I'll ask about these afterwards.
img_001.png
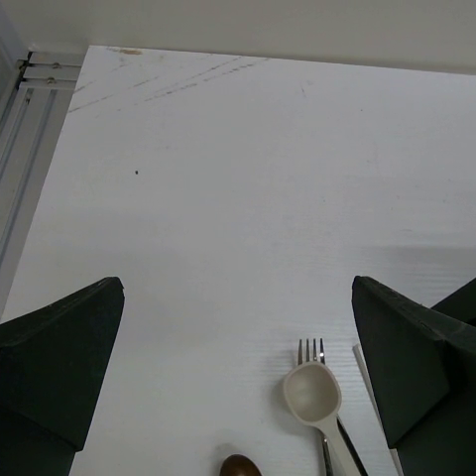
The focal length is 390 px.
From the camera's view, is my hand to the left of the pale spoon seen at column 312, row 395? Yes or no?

yes

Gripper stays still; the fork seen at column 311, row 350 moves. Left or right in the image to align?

left

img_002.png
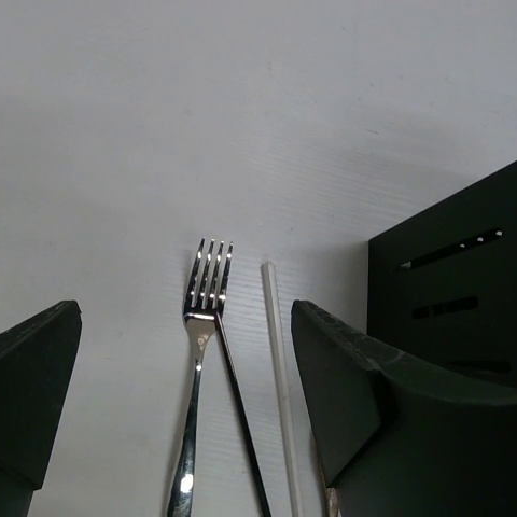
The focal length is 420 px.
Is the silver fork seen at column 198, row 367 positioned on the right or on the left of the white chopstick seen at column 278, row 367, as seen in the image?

left

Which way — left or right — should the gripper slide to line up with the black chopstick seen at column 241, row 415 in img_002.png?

right

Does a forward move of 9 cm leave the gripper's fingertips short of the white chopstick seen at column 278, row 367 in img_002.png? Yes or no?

no

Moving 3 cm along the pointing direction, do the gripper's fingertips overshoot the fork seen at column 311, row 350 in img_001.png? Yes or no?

no

